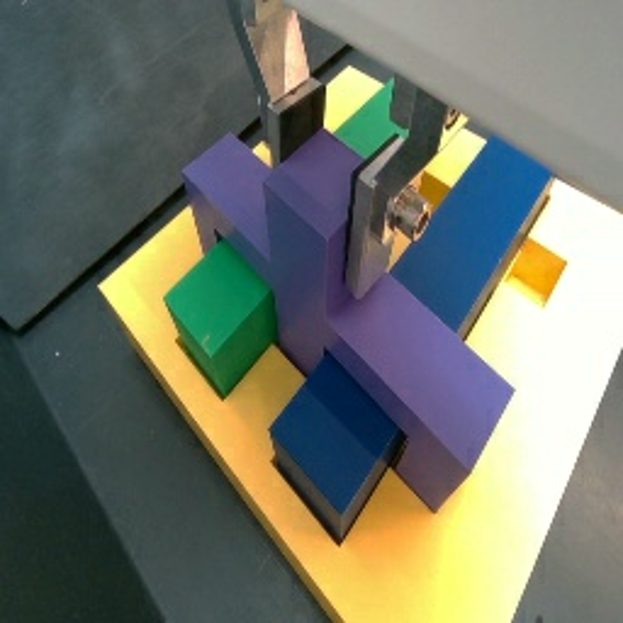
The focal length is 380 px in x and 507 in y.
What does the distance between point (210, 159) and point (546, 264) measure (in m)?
0.192

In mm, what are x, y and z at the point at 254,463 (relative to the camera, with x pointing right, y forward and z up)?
(-22, 170, -50)

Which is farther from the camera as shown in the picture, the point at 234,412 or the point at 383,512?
the point at 234,412

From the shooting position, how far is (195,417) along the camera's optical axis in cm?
18.1

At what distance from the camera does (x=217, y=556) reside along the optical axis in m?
0.201

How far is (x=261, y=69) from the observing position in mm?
121

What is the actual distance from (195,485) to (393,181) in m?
0.176

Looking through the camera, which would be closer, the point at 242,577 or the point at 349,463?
the point at 349,463

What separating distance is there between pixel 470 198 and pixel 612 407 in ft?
0.436

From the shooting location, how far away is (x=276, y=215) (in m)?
0.135

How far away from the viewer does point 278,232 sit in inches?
5.52

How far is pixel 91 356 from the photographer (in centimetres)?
26.5

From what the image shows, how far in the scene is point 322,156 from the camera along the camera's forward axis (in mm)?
133

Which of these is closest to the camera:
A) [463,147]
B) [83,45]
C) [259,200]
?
[259,200]

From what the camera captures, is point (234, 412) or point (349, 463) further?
point (234, 412)

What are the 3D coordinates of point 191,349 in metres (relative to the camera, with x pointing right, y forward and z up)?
(-0.056, 0.187, -0.013)

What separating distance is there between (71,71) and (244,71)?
14.4 centimetres

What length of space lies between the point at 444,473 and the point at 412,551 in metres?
0.035

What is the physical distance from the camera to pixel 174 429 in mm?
235

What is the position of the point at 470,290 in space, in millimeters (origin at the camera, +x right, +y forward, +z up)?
(75, 170, 8)

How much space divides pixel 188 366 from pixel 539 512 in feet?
0.540

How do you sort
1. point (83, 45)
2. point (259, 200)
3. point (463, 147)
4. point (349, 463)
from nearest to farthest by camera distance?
point (349, 463)
point (259, 200)
point (463, 147)
point (83, 45)

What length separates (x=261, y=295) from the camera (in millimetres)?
177
